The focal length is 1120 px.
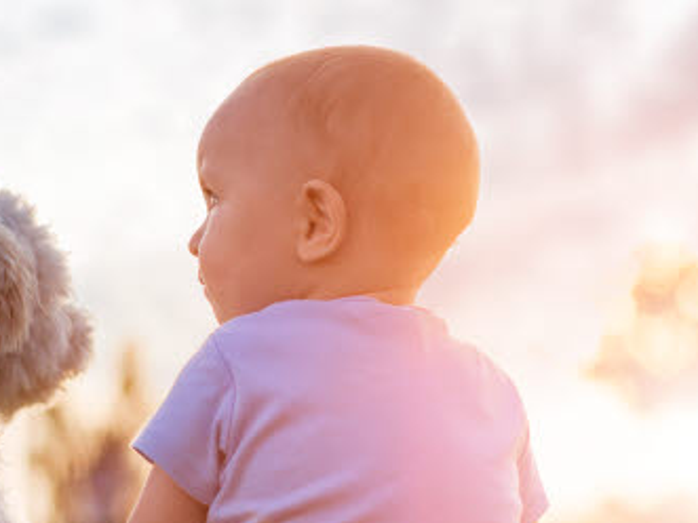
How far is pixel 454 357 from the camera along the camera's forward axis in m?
3.31

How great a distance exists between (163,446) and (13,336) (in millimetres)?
784

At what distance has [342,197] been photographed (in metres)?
3.27

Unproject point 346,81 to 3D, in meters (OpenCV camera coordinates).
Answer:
(-0.01, -0.52, 3.30)

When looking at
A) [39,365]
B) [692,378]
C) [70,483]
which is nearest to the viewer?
[39,365]

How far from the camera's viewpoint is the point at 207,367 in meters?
3.13

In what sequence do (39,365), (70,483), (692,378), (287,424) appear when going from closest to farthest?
(287,424) < (39,365) < (70,483) < (692,378)

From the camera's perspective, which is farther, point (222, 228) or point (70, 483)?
point (70, 483)

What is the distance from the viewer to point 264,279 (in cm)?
335

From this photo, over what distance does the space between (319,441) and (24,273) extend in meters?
1.21

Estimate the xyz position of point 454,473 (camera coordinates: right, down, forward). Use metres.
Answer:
(0.28, 0.57, 3.05)

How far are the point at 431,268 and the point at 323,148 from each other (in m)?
0.53

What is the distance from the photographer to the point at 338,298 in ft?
10.9

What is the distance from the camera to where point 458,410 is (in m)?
3.19

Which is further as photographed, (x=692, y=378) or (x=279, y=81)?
(x=692, y=378)

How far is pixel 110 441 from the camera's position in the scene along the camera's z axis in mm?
9872

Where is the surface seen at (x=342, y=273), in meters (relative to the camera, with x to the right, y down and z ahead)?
(-0.02, 0.03, 3.31)

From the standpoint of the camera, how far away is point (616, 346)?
22888 millimetres

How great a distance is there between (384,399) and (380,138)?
0.76 metres

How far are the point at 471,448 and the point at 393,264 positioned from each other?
0.59m

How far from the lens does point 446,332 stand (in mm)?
3375

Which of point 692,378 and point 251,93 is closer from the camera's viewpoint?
point 251,93

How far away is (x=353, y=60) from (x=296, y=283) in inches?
26.7
